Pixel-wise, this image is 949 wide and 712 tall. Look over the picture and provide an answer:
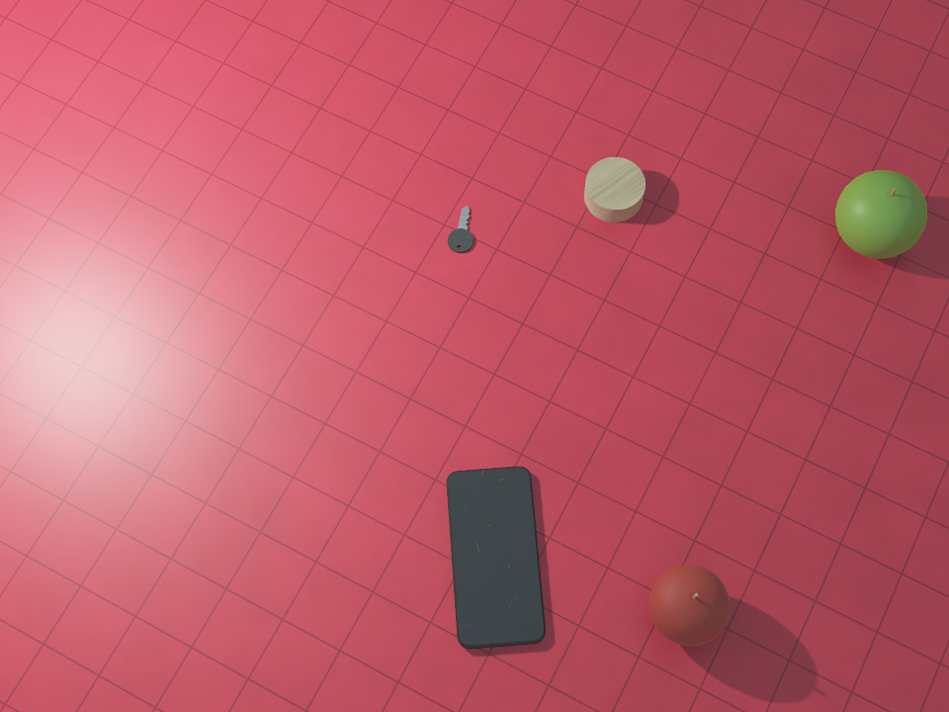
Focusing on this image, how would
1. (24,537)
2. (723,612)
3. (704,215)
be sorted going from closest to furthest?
1. (723,612)
2. (24,537)
3. (704,215)

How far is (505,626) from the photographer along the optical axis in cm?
110.3

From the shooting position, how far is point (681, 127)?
127.8 centimetres

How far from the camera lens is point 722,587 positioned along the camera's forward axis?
107.3 cm

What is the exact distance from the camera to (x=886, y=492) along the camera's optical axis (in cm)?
114.8

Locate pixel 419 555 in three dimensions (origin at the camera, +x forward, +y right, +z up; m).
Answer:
(1.133, -0.045, -0.163)

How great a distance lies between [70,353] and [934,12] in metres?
0.863

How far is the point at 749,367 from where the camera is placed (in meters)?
1.191

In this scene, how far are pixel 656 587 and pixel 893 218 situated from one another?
0.375m

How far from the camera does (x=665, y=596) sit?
1066 millimetres

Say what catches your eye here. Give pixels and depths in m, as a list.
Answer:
- cylinder [614,189]: 1.228 m

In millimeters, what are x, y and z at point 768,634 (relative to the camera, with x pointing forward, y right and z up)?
(1106, 235, -223)

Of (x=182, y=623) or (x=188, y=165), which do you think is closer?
(x=182, y=623)

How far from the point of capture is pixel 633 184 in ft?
4.035

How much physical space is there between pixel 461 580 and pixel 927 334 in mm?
458

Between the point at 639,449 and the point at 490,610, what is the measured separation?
0.611 ft

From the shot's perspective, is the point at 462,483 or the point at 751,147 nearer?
the point at 462,483

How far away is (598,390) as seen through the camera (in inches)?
46.63
